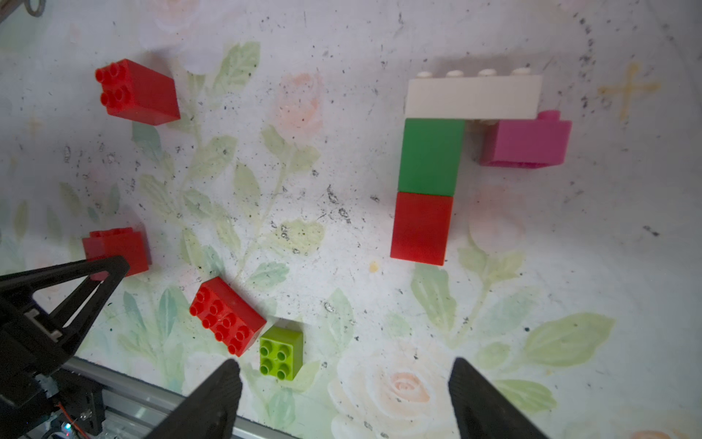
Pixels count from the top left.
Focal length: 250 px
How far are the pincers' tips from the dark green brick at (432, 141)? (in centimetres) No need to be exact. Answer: It's 12 cm.
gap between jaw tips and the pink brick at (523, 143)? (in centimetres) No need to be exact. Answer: The gap is 13 cm.
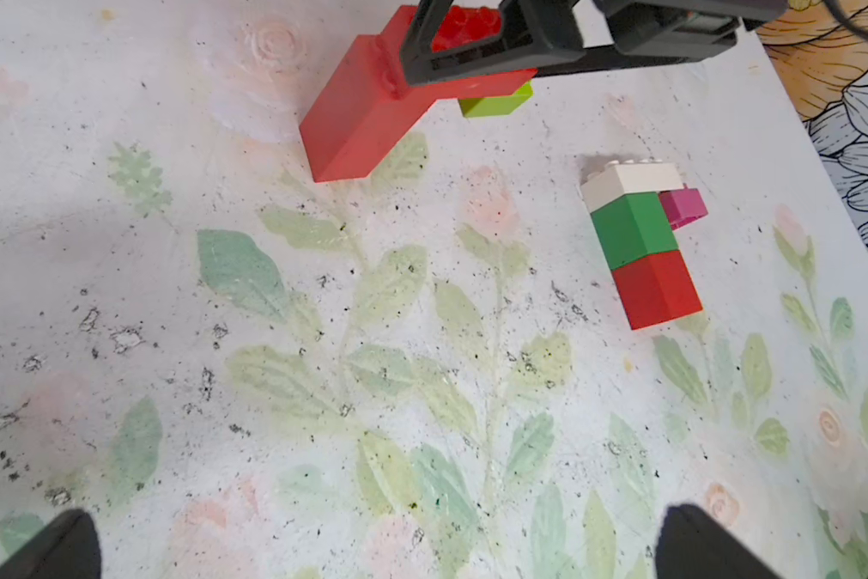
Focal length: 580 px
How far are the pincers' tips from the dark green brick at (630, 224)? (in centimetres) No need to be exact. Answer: It's 32 cm.
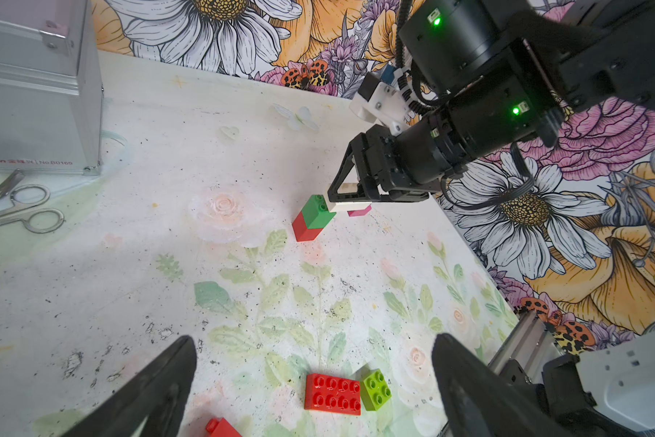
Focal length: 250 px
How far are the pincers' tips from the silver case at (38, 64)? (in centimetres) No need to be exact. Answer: It's 30 cm.
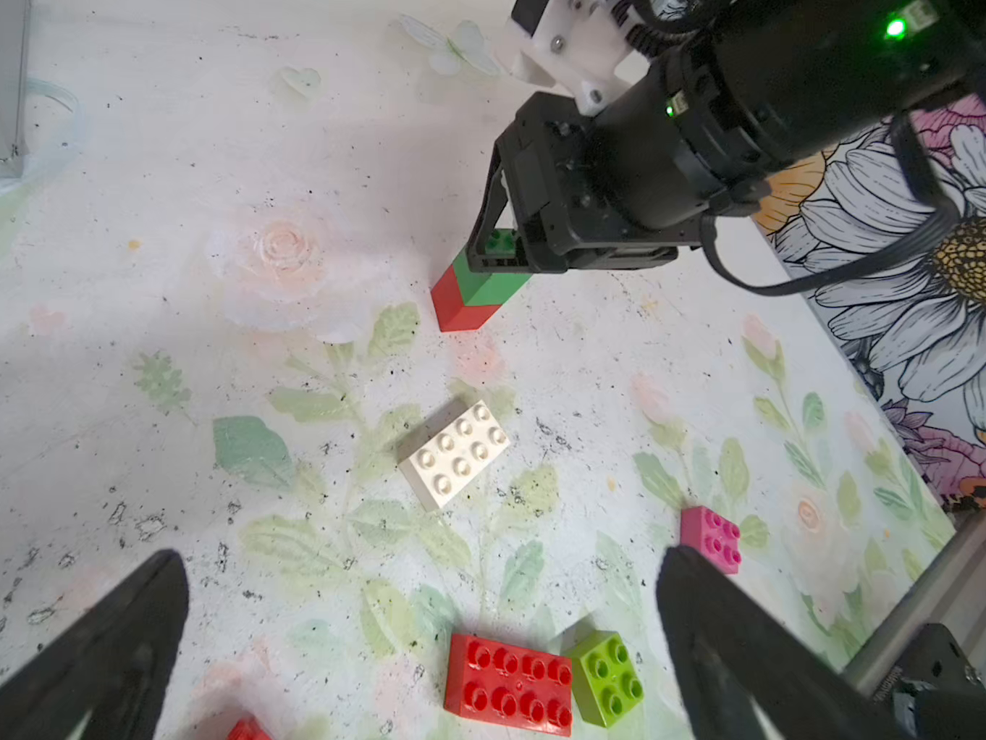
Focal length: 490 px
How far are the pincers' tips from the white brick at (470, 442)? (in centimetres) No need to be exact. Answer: It's 21 cm.
